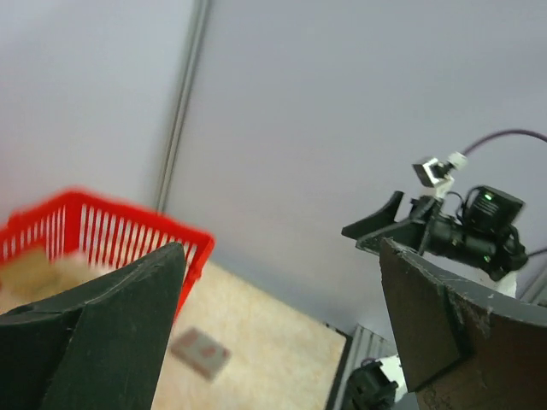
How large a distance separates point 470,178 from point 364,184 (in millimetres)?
239

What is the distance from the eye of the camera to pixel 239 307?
2.876 ft

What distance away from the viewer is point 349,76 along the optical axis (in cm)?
79.3

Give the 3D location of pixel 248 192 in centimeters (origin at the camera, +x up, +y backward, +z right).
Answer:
(3.8, -98.2, -8.7)

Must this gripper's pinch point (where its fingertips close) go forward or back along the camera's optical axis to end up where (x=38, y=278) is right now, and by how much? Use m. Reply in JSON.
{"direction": "forward", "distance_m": 0.408}

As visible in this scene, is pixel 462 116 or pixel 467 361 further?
pixel 462 116

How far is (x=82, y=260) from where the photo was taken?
0.683 meters

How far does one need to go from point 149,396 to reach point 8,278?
22.80 inches

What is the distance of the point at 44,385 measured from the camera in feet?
0.214

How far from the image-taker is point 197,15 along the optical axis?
874 mm

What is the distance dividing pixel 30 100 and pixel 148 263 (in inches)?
26.61

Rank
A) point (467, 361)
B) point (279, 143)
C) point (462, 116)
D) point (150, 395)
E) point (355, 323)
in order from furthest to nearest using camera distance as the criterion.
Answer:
1. point (355, 323)
2. point (279, 143)
3. point (462, 116)
4. point (150, 395)
5. point (467, 361)

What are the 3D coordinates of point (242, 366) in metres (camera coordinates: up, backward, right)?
(-0.351, -0.722, -0.078)

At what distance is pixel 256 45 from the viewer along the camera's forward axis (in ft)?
2.803

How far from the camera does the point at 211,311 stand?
83.5 centimetres

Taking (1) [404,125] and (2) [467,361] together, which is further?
(1) [404,125]

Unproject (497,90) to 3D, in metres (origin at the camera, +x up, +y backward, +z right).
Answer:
(0.241, -0.695, 0.463)

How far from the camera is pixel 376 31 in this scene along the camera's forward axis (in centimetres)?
74.7

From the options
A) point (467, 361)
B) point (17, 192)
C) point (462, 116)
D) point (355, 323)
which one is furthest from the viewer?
point (355, 323)

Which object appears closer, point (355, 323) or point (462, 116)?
point (462, 116)

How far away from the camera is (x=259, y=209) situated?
98.4 centimetres

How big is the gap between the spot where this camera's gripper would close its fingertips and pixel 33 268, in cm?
59.8

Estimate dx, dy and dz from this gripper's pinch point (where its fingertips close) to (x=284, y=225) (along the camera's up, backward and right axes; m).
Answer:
(-0.040, -0.819, 0.017)

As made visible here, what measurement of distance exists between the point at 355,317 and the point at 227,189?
0.530m

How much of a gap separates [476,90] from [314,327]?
2.270ft

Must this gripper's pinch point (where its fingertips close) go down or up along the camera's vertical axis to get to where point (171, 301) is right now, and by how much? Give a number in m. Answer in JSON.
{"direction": "down", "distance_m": 0.018}

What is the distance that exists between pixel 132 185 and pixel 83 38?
1.365 ft
